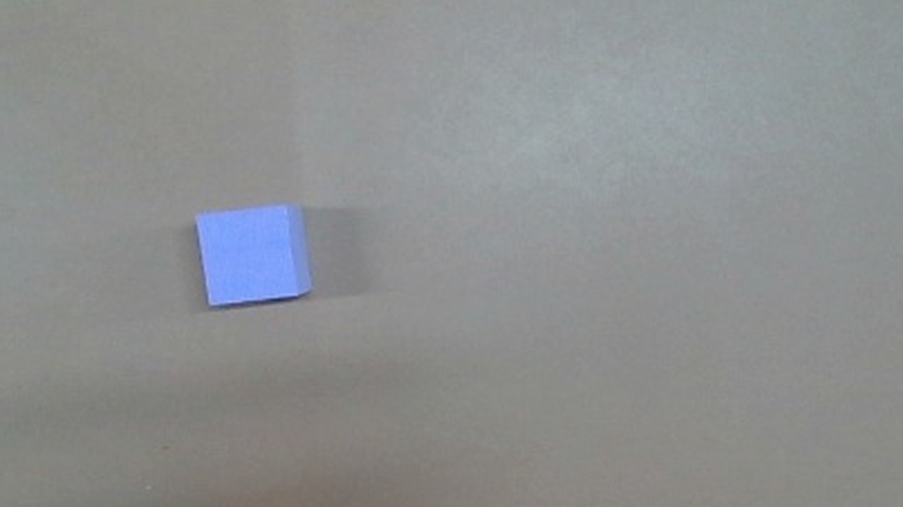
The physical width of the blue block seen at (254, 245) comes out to 6.9 cm.
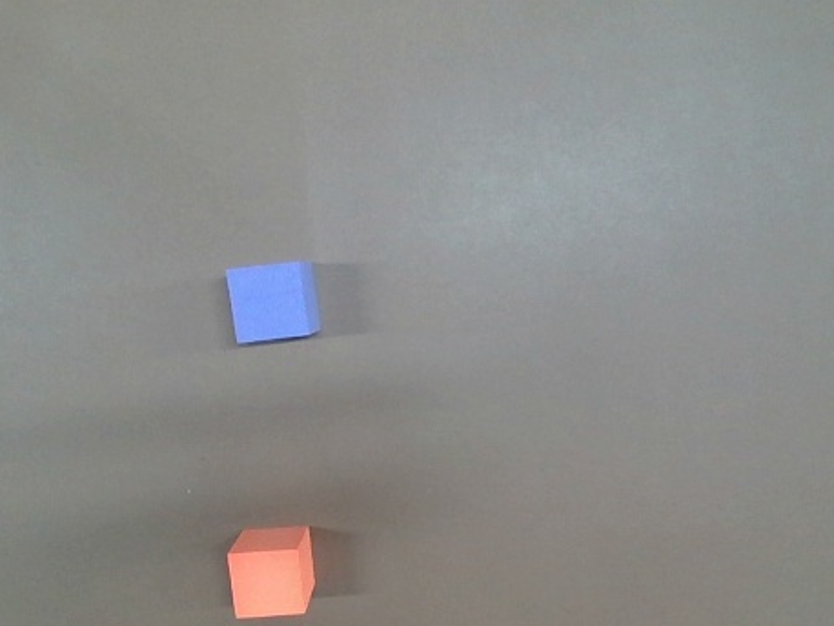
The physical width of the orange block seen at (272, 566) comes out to 7.0 cm.
